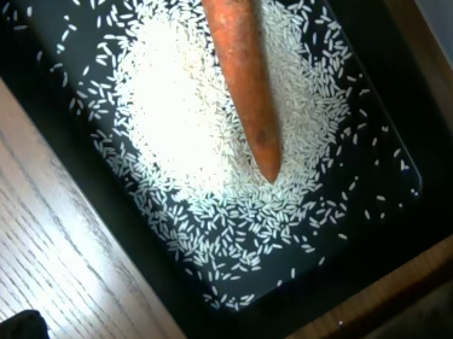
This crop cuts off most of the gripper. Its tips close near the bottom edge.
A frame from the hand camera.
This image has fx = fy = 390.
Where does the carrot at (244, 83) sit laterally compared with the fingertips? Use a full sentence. Centering the tool tip on the carrot at (244, 83) calls for a sideways translation of 0.009 meters to the right.
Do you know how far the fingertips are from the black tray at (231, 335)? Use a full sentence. The distance separating the black tray at (231, 335) from the fingertips is 0.165 meters.
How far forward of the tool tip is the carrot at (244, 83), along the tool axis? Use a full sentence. Only counting the approach direction, the carrot at (244, 83) is forward of the fingertip plane by 0.154 meters.
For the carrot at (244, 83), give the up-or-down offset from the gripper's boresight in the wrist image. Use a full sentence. In the tool frame, the carrot at (244, 83)'s up/down displacement from the approach line is 0.029 meters up.
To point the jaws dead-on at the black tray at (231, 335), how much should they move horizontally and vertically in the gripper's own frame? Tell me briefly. It's 0.001 meters to the right and 0.121 meters down.
